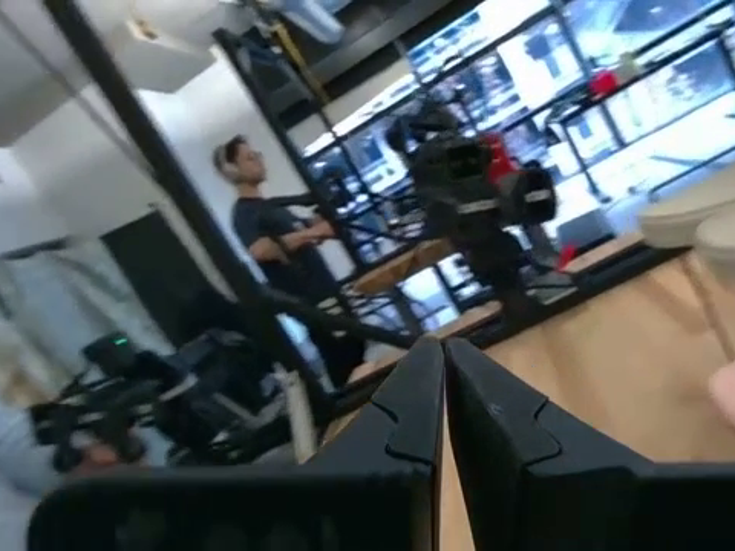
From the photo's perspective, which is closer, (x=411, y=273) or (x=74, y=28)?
(x=74, y=28)

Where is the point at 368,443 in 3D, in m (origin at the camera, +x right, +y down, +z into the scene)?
(0.000, 0.021, 0.063)

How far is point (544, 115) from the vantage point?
402.6cm

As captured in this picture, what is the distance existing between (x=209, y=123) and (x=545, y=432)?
4.046 meters

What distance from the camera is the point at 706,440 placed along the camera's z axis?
375 millimetres

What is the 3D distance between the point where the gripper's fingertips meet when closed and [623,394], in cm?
45.6

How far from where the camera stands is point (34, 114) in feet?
11.770

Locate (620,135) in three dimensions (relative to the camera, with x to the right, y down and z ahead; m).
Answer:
(2.091, -1.156, 3.934)

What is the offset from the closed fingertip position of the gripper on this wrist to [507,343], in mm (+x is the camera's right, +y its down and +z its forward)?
(189, 83, 617)

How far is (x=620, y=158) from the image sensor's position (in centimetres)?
390.7

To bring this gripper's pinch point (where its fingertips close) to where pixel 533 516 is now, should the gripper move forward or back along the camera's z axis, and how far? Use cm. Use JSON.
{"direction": "back", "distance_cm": 5.3}

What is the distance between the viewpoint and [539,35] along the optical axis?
3929 millimetres

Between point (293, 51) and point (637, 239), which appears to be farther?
point (293, 51)

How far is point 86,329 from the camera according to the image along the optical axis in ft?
10.394

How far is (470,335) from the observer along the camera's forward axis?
0.773 meters

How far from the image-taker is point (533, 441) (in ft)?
0.202

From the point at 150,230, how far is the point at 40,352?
109.3cm

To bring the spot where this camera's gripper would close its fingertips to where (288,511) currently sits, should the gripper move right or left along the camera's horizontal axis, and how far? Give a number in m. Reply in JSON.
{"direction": "left", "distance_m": 0.025}

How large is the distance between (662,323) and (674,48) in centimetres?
428.0

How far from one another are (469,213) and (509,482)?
1.667ft

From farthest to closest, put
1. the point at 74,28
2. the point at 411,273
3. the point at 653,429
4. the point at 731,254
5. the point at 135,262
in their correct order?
the point at 135,262
the point at 411,273
the point at 74,28
the point at 653,429
the point at 731,254

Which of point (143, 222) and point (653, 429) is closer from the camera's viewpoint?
point (653, 429)

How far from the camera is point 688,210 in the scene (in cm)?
32.7

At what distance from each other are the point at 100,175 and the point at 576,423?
4122mm

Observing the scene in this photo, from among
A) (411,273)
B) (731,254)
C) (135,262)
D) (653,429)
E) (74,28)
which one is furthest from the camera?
(135,262)

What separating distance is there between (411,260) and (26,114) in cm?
318.0

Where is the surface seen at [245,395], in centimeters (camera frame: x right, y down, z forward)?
(-65.3, 65.2, 276.4)
